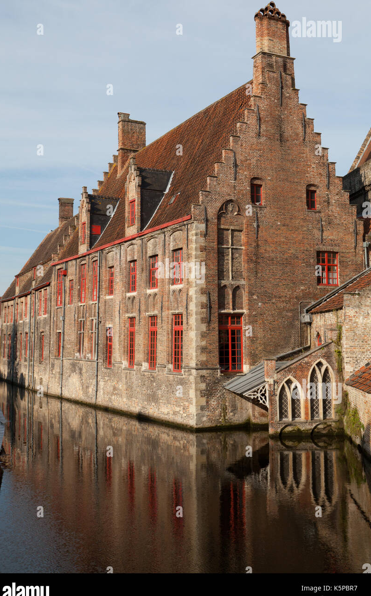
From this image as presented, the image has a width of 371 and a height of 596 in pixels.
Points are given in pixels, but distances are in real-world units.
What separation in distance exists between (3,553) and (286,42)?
20.3 metres

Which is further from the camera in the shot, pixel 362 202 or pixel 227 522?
pixel 362 202

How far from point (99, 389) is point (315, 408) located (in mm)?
11977

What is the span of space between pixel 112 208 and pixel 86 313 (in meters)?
6.05

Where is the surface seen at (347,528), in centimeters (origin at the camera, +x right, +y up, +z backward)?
(263, -374, -895)

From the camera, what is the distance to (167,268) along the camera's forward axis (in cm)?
2092

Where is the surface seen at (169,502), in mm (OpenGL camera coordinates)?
(-300, -3929, -10599)

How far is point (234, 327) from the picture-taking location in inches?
786

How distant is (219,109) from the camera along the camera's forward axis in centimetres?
2414

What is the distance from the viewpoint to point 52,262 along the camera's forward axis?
34.7 metres

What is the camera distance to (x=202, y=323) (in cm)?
1905

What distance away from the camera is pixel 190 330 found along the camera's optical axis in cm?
1911

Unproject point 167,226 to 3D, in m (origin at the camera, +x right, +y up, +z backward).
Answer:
(-0.70, 2.72, -20.83)

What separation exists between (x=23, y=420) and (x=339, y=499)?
15.3 meters

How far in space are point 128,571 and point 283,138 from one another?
17.6m

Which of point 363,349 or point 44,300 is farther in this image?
point 44,300

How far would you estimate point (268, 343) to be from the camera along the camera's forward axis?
66.7ft

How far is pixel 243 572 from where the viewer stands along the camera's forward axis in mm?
7329

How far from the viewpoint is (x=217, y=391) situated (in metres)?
19.0

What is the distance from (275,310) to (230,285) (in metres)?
2.07

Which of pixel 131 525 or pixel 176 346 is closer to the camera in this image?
pixel 131 525

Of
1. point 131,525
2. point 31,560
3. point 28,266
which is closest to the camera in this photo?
point 31,560

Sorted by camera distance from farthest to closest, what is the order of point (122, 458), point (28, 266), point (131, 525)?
point (28, 266) → point (122, 458) → point (131, 525)
